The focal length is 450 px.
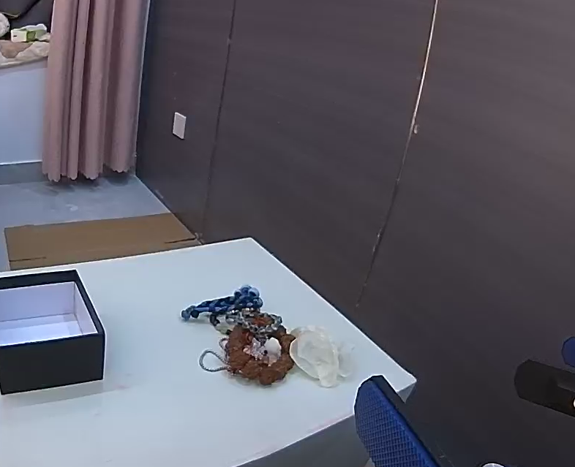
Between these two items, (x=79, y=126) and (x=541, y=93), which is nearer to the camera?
(x=541, y=93)

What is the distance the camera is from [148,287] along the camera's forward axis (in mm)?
562

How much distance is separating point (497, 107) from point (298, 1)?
64.0cm

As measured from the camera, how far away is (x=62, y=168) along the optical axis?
5.824ft

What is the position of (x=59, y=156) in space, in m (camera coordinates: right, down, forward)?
(-0.961, -0.345, 1.734)

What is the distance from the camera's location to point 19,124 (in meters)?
1.707

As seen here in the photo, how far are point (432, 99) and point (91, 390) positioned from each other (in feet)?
2.607

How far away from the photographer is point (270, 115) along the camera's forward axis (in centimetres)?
126.9

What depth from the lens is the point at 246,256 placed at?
2.287ft

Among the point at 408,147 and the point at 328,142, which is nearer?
the point at 408,147

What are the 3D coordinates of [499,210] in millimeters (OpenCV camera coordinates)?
(395, -46, 764)

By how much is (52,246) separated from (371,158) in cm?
109.9

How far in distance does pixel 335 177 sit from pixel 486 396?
0.611 metres

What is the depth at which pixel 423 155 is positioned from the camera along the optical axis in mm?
888

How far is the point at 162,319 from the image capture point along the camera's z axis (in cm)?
51.4

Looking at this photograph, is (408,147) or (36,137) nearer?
(408,147)

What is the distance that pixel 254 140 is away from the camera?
4.389 ft

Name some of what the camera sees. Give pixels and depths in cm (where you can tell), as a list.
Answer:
- dark panelled wall (502, 117): 73.5 cm
- blue bead string (219, 302)
- white table (143, 445): 34.3 cm
- open black box (44, 332)
- brown bead bracelet (251, 365)
